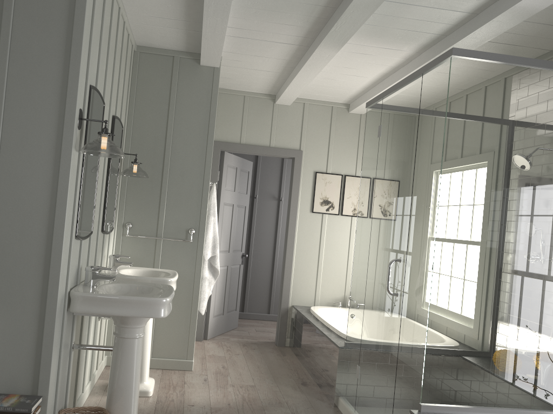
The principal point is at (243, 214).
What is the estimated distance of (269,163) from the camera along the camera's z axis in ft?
21.8

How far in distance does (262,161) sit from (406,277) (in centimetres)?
407

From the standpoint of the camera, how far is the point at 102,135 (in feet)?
8.09

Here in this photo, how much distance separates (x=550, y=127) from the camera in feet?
8.38

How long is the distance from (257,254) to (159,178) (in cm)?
276

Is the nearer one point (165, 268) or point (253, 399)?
point (253, 399)

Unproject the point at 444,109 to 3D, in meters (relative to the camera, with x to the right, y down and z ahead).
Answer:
(1.06, -0.56, 2.51)

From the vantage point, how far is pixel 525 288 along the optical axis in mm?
2539

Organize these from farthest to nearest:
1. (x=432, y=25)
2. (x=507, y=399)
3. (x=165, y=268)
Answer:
(x=165, y=268) > (x=432, y=25) > (x=507, y=399)

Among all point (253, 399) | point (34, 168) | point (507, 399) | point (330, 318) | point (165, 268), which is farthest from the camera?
point (330, 318)

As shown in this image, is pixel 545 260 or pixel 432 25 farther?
pixel 432 25

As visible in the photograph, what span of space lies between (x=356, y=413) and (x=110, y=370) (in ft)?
5.66

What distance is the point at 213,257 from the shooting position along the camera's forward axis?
438 cm

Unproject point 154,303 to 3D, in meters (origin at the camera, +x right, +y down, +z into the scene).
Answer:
(-0.48, 0.48, 2.58)

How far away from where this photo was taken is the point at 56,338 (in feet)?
7.86

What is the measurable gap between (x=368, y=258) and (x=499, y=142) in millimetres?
1201

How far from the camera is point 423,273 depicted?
8.44 feet

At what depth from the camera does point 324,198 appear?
17.6 feet

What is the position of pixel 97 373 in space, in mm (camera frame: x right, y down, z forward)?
(-1133, 1236, 3709)

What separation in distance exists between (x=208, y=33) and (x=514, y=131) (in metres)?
2.12

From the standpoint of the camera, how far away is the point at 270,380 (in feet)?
13.5

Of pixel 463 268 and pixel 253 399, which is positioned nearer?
pixel 463 268

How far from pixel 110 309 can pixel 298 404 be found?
184 centimetres
